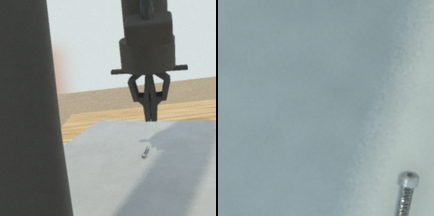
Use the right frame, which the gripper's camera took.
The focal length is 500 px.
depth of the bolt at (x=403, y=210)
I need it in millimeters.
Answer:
About 207 mm.
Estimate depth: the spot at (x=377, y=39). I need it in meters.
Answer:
Close to 0.187 m.
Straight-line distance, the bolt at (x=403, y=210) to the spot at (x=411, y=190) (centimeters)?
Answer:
That's roughly 1.0 cm.
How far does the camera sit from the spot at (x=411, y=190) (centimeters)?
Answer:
It's roughly 20.4 cm from the lens.
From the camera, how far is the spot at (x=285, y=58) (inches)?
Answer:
It's about 7.5 in away.
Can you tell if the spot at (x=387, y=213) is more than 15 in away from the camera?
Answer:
No.
